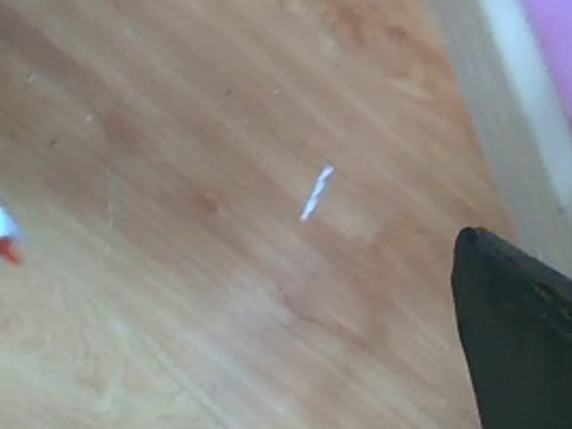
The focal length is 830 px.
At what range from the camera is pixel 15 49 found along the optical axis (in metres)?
0.342

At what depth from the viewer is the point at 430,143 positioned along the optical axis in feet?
1.230

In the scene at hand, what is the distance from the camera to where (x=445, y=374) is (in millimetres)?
382

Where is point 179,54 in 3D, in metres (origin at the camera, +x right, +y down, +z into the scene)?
(-0.046, -0.070, 0.354)

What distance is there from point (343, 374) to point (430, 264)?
6.2 centimetres

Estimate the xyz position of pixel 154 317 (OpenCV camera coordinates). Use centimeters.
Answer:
(-5.7, 4.4, 35.8)

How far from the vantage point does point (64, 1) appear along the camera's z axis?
344 mm

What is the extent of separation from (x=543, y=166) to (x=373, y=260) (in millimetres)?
85

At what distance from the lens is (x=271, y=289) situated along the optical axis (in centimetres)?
36.6

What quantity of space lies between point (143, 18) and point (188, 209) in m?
0.085

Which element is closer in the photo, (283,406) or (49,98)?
(49,98)

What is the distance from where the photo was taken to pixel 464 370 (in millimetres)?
383

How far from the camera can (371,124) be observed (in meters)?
0.370

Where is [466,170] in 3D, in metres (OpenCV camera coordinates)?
(0.081, -0.020, 0.378)

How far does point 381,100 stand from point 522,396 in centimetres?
26.2

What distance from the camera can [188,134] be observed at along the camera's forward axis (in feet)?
1.169

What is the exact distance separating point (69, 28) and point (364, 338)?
0.187m

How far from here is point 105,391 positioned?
0.356m

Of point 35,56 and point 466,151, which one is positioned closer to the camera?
point 35,56

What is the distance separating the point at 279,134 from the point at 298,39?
0.043 metres
